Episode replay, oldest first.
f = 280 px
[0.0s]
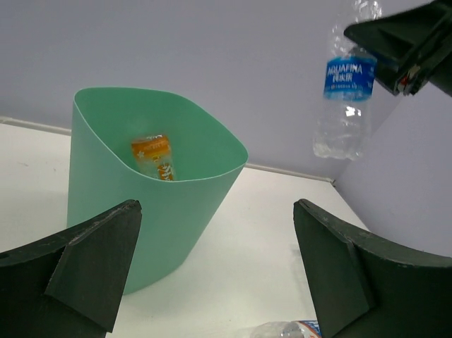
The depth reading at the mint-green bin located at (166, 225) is 13.4 inches.
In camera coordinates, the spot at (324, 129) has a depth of 13.0 inches.
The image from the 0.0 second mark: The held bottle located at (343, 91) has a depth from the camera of 12.4 inches.
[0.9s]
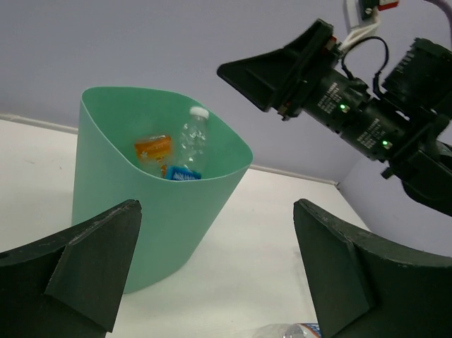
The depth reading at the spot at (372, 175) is 39.9 inches.
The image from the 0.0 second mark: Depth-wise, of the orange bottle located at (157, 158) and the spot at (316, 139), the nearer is the spot at (316, 139).
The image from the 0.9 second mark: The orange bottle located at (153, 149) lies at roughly 17.5 inches from the camera.
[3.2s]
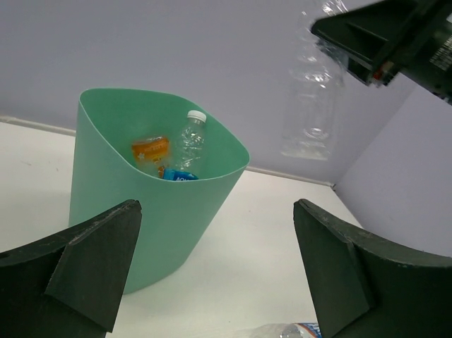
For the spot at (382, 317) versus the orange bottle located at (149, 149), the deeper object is the orange bottle located at (149, 149).
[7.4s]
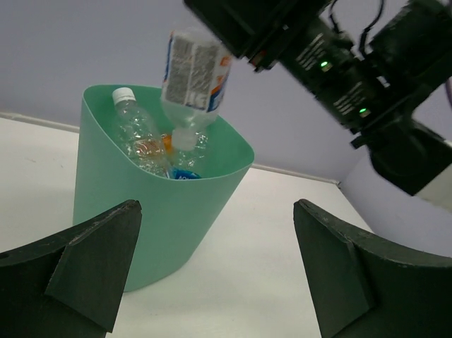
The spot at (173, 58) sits 11.6 inches from the camera.
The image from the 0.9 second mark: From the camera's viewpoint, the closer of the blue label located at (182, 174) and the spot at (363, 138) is the spot at (363, 138).
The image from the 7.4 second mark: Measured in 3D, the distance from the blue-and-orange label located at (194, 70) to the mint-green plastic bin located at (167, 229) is 7.5 inches.
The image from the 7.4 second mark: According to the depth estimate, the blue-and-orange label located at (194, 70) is 11.7 inches from the camera.
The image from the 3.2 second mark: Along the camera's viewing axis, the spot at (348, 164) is 42.6 inches out.
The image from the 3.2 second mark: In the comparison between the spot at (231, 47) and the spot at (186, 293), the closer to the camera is the spot at (186, 293).
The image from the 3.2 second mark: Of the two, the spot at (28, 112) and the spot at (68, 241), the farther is the spot at (28, 112).
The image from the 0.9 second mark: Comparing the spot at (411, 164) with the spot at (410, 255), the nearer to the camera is the spot at (410, 255).
